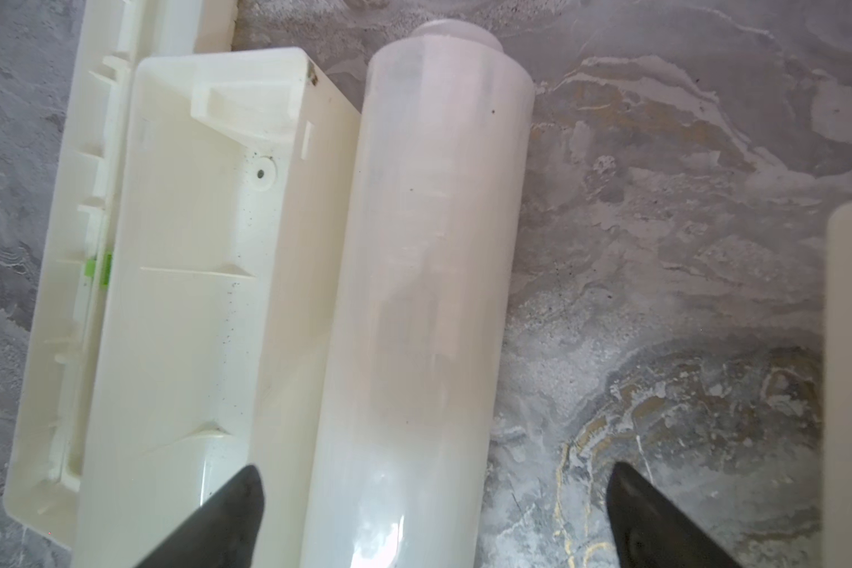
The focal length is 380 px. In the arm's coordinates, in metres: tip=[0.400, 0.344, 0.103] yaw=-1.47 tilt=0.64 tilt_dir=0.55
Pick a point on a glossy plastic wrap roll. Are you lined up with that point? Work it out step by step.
Glossy plastic wrap roll: at (398, 472)
Where the gripper would land if it went straight down: (473, 441)
Error right in the picture ~ -0.022 m
Error up in the picture ~ -0.008 m
Picture right, in the arm's axes = (cos(yaw), sin(yaw)) = (cos(-1.47), sin(-1.47)) = (0.101, -0.995)
Picture up, in the arm's axes = (-sin(yaw), cos(yaw)) = (0.995, 0.101)
Move = error right * picture right + error up * picture up = -0.022 * (0.101, -0.995) + (-0.008) * (0.995, 0.101) = (-0.010, 0.021) m
Target = tip + move = (0.400, 0.344) + (-0.010, 0.021) = (0.390, 0.365) m
Distance to move = sqrt((-0.010)**2 + 0.021**2) = 0.023 m
Lined up (within 0.02 m)? 0.023 >= 0.02, so no
